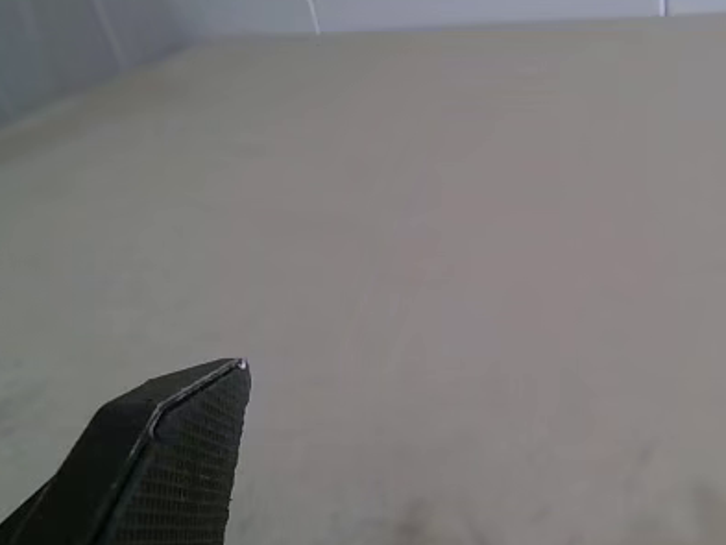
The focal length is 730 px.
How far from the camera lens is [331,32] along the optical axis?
2.591 ft

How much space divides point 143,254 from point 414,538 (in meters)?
0.260

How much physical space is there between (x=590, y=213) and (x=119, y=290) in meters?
0.225

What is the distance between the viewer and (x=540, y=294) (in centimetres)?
27.0

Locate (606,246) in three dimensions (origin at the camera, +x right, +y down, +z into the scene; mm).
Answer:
(98, -10, 287)

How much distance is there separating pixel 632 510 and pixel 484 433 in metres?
0.051

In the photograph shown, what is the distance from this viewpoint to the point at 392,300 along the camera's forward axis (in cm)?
29.4

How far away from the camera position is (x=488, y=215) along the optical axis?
1.112 ft

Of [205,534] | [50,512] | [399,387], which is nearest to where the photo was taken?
[50,512]

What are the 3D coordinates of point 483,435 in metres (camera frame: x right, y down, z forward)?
(0.036, 0.048, 0.213)

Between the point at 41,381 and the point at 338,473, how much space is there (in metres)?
0.156

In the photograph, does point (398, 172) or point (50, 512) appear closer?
point (50, 512)

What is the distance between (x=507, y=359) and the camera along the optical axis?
240 mm

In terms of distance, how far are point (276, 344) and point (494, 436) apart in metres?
0.106

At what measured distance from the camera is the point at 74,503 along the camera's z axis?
0.066 metres

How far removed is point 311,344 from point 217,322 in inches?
2.12

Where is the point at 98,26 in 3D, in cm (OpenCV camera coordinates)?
(-32.9, -30.7, 97.3)

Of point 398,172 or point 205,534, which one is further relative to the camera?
point 398,172

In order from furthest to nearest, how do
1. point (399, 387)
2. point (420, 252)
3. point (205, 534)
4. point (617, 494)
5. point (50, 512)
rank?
1. point (420, 252)
2. point (399, 387)
3. point (617, 494)
4. point (205, 534)
5. point (50, 512)

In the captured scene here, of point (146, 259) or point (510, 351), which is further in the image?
point (146, 259)

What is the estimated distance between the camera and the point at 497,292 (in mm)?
278

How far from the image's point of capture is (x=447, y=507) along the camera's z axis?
193mm

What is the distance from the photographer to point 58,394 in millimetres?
297
